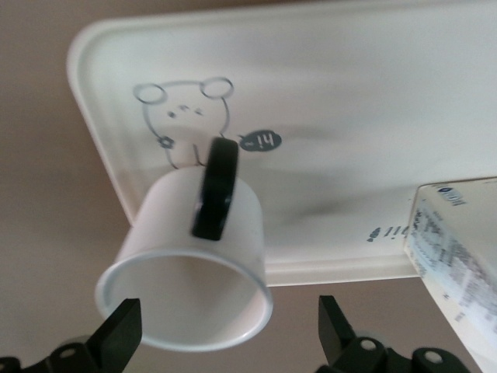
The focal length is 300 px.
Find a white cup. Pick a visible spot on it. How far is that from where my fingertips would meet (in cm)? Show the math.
Where the fingertips would meet: pixel (232, 303), depth ≈ 16.4 cm
White cup: pixel (200, 289), depth ≈ 21.7 cm
Ahead = object depth - fingertip depth = 21.7 - 16.4 = 5.3 cm
Right of the fingertips ≈ -2.6 cm
Down from the fingertips ≈ 1.0 cm
Straight-line distance = √(ahead² + right² + down²) = √(5.3² + (-2.6)² + 1.0²) = 6.0 cm
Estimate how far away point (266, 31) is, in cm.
16.3
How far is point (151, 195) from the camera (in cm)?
19.9
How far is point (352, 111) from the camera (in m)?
0.189
